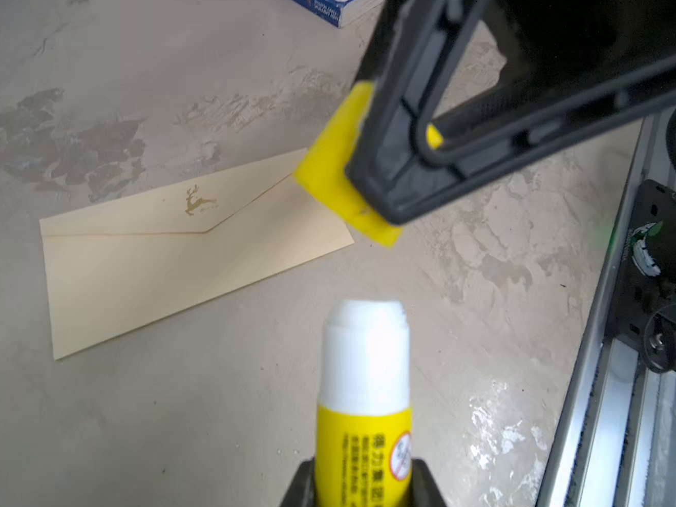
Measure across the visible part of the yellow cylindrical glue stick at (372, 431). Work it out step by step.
Actual size ≈ 2.2 cm
Edges: (317, 431), (409, 432)
Size in pixels = √((409 − 317)² + (432 − 431)²) = 92 px
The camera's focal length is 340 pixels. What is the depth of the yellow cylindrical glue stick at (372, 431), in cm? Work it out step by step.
Distance from the camera = focal length × actual size / size in pixels = 340 × 2.2 / 92 = 8.1 cm
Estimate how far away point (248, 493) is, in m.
0.205
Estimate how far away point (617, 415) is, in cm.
25.9
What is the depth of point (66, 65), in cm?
35.3
